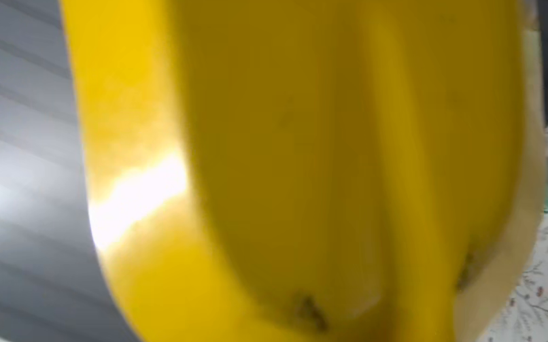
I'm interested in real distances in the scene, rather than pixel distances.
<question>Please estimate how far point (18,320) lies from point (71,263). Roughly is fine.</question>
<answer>around 4 inches</answer>
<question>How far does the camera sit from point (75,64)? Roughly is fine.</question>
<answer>around 3 inches</answer>
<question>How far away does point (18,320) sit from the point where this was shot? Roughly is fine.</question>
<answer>around 31 inches</answer>
